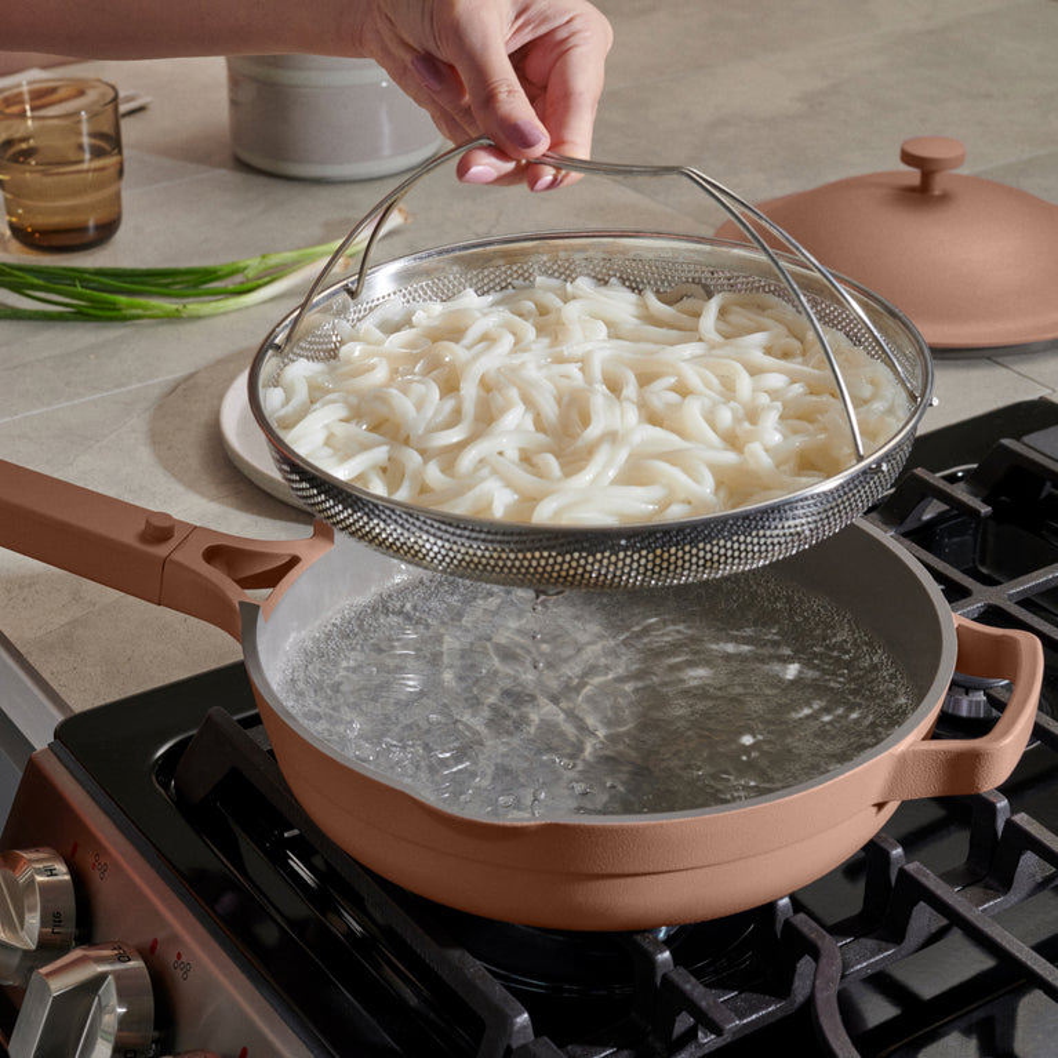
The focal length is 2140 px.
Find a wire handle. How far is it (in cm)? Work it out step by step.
Pixel: (632, 170)
Endpoints: (373, 208), (869, 319)
Size in the image = √((869 - 373)² + (319 - 208)²) = 508 px
Actual size ≈ 18.3 cm
Depth = focal length · actual size / size in the image = 2140 · 18.3 / 508 = 77.1 cm
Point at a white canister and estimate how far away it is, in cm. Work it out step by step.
Pixel: (324, 119)
Endpoints: (228, 100), (440, 141)
Size in the image = √((440 - 228)² + (141 - 100)²) = 216 px
Actual size ≈ 14.4 cm
Depth = focal length · actual size / size in the image = 2140 · 14.4 / 216 = 142.7 cm
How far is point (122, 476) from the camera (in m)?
1.080
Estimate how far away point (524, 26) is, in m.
1.035
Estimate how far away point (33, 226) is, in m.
1.326
